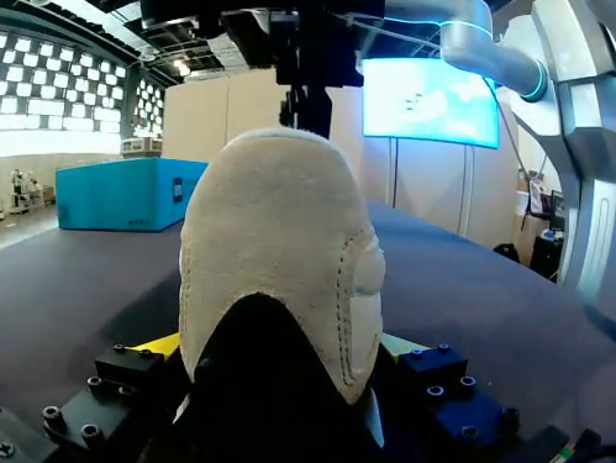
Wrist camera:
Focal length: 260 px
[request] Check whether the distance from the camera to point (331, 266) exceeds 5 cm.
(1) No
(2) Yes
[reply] (2) Yes
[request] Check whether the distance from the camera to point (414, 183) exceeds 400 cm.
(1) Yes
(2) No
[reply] (2) No
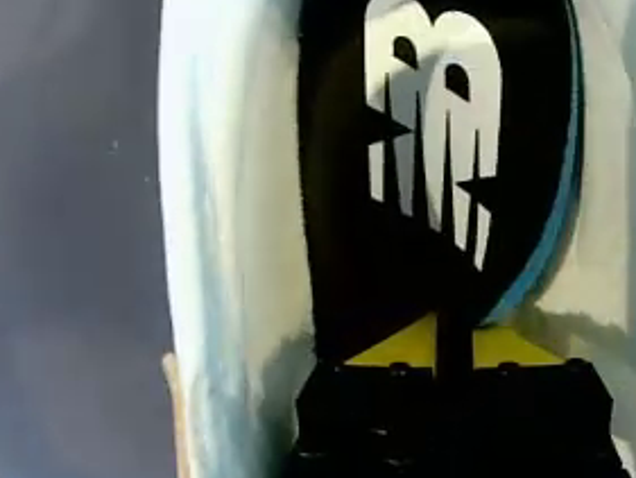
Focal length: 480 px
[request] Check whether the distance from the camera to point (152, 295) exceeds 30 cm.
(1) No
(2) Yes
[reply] (1) No
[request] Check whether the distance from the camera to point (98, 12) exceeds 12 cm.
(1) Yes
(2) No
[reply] (1) Yes
